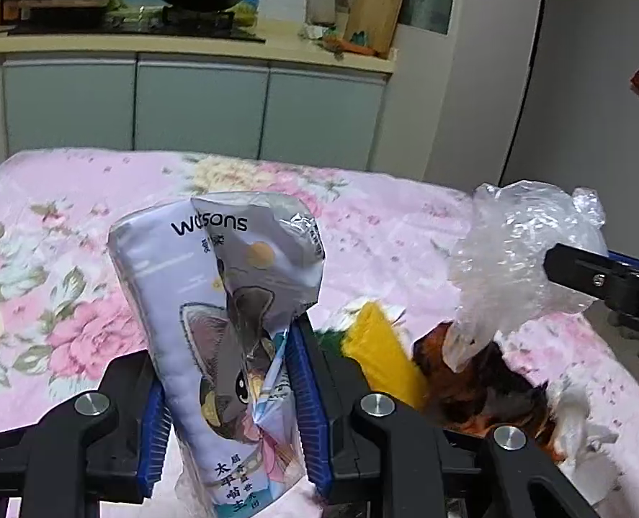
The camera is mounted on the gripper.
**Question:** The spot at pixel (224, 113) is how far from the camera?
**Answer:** 114.6 centimeters

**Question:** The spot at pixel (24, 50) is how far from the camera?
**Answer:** 83.3 centimeters

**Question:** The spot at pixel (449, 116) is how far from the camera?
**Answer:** 110.8 centimeters

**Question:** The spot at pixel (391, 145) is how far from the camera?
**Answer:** 130.9 centimeters

